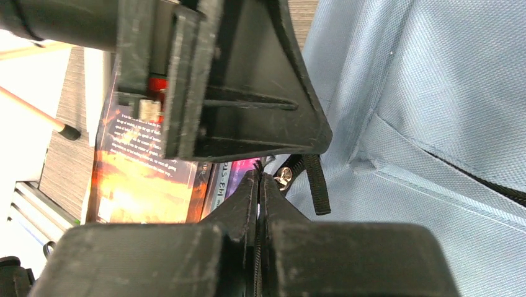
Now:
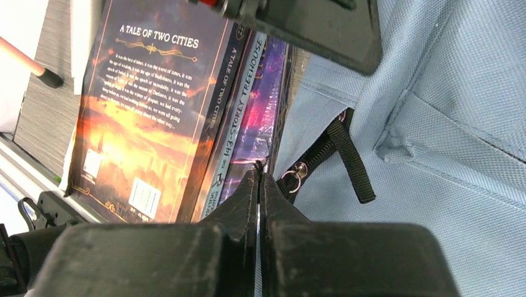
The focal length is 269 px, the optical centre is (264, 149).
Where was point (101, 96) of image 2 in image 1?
[111, 150]
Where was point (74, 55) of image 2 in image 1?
[89, 111]
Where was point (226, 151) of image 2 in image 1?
[219, 191]
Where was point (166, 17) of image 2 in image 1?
hidden
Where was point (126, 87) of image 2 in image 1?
[131, 142]
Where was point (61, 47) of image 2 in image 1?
[78, 104]
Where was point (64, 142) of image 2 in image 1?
[82, 188]
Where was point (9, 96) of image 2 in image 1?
[35, 148]
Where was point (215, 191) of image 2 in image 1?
hidden
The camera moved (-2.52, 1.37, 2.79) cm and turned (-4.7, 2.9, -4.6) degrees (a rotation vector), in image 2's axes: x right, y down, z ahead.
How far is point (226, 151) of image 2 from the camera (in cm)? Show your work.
In image 1: (219, 191)
Lens distortion: small
Without the rotation = (219, 191) rotated by (4.7, -2.9, 4.6) degrees = (203, 165)
Shift in x = 203 - 226 = -23 px
Pixels from centre = 203 - 264 = -61 px
Depth = (focal length * move right - pixels from centre * move ahead) / shift = (269 * (-2.52) - (-61) * 2.79) / (-23) = (-677.88 - (-170.19)) / (-23) = -507.69 / (-23) = 22.1 cm
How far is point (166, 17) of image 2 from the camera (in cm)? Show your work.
In image 1: hidden, so can't triangulate
Estimated depth ~ 20.8 cm
